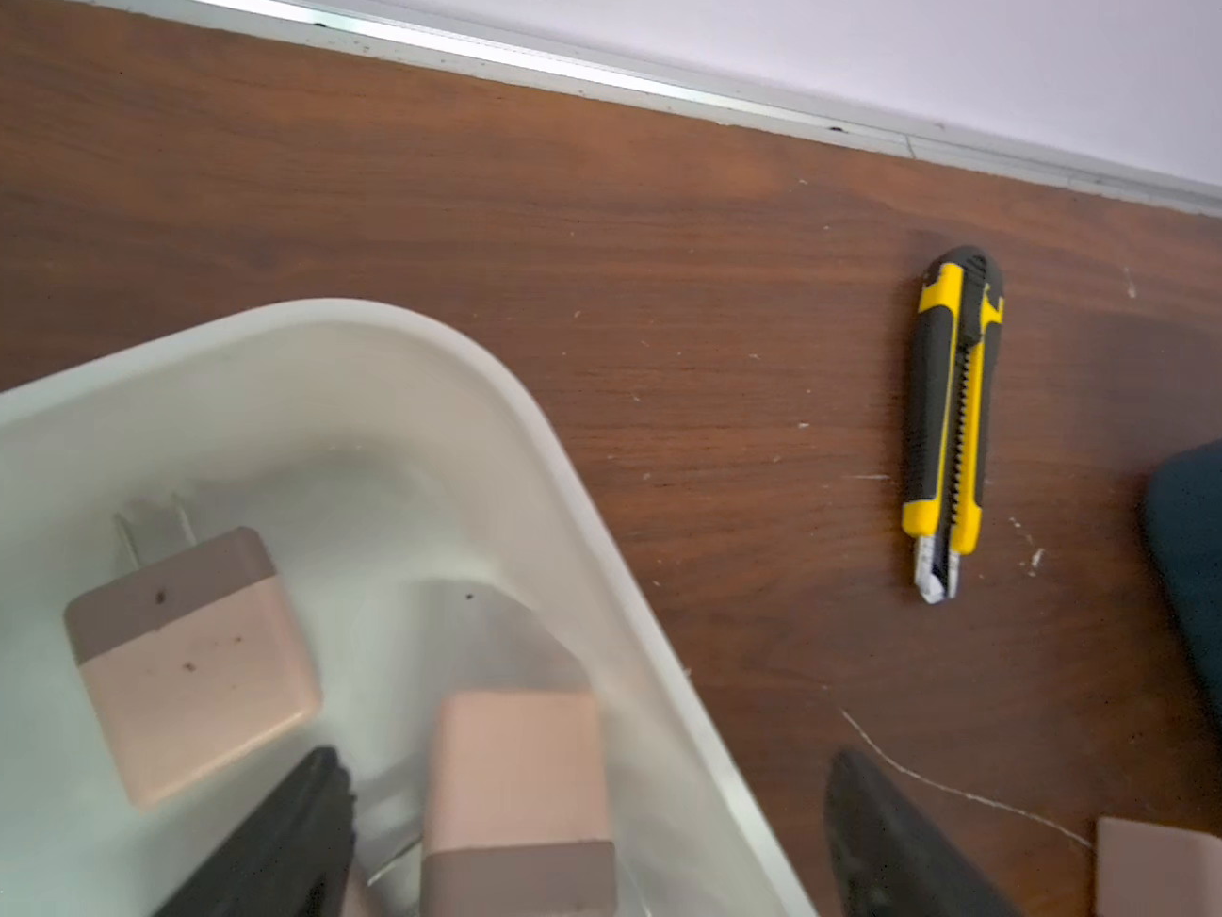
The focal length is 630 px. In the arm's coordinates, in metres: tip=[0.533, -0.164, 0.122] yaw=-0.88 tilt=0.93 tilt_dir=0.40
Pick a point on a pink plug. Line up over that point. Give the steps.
Pink plug: at (518, 795)
Spot straight below the gripper: (480, 736)
Error right in the image ≈ 0.010 m
Error up in the image ≈ -0.012 m
Image right, in the arm's axes = (cos(yaw), sin(yaw)) = (cos(-0.88), sin(-0.88)) = (0.637, -0.771)
Image up, in the arm's axes = (-sin(yaw), cos(yaw)) = (0.771, 0.637)
Move = error right × image right + error up × image up = 0.010 × (0.637, -0.771) + (-0.012) × (0.771, 0.637) = (-0.003, -0.015) m
New position = tip + move = (0.533, -0.164) + (-0.003, -0.015) = (0.530, -0.179) m
Length of the move = √((-0.003)² + (-0.015)²) = 0.015 m
Lined up to begin with (within 0.02 m)? 0.015 < 0.02, so yes
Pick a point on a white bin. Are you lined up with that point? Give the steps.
White bin: at (532, 414)
Spot straight below the gripper: (480, 736)
Error right in the image ≈ 0.000 m
Error up in the image ≈ 0.063 m
Image right, in the arm's axes = (cos(yaw), sin(yaw)) = (cos(-0.88), sin(-0.88)) = (0.637, -0.771)
Image up, in the arm's axes = (-sin(yaw), cos(yaw)) = (0.771, 0.637)
Move = error right × image right + error up × image up = 0.000 × (0.637, -0.771) + 0.063 × (0.771, 0.637) = (0.049, 0.040) m
New position = tip + move = (0.533, -0.164) + (0.049, 0.040) = (0.582, -0.124) m
Length of the move = √(0.049² + 0.040²) = 0.063 m
Lined up (within 0.02 m)? 0.063 ≥ 0.02, so no
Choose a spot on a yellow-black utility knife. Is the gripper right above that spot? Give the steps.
Yellow-black utility knife: at (950, 423)
Spot straight below the gripper: (480, 736)
Error right in the image ≈ 0.197 m
Error up in the image ≈ 0.105 m
Image right, in the arm's axes = (cos(yaw), sin(yaw)) = (cos(-0.88), sin(-0.88)) = (0.637, -0.771)
Image up, in the arm's axes = (-sin(yaw), cos(yaw)) = (0.771, 0.637)
Move = error right × image right + error up × image up = 0.197 × (0.637, -0.771) + 0.105 × (0.771, 0.637) = (0.206, -0.085) m
New position = tip + move = (0.533, -0.164) + (0.206, -0.085) = (0.739, -0.249) m
Length of the move = √(0.206² + (-0.085)²) = 0.223 m
Lined up (within 0.02 m)? 0.223 ≥ 0.02, so no
